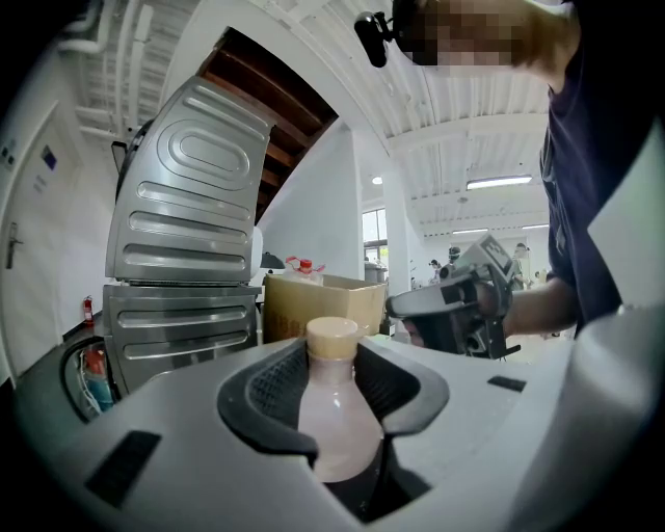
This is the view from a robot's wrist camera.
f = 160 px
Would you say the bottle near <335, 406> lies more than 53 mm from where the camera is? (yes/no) Yes.
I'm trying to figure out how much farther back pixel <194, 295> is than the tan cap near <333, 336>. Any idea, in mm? 290 mm.
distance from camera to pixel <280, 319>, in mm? 779 mm.
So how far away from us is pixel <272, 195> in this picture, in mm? 1708 mm.
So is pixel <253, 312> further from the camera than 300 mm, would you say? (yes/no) Yes.
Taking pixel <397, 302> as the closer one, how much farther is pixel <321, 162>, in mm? 1327 mm.
